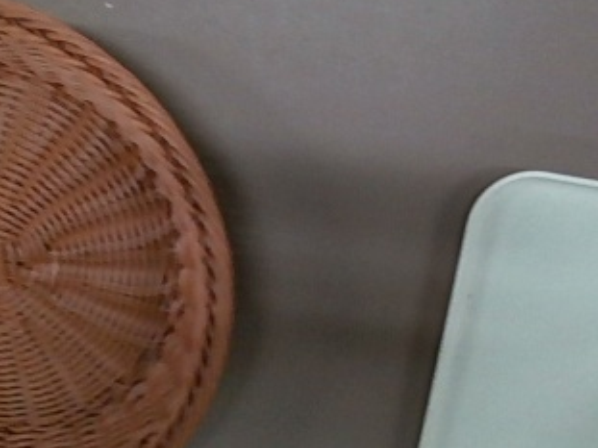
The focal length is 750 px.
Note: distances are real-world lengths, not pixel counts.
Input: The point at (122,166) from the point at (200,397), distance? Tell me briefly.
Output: Straight line: 13.1 cm.
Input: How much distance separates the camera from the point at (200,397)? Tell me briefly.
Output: Somewhere near 38.3 cm.
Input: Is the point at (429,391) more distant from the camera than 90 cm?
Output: No
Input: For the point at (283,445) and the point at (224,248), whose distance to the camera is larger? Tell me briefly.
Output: Probably the point at (283,445).
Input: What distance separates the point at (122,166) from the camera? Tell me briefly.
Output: Maybe 40.6 cm.
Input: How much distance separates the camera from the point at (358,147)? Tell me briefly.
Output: Estimated at 40.5 cm.
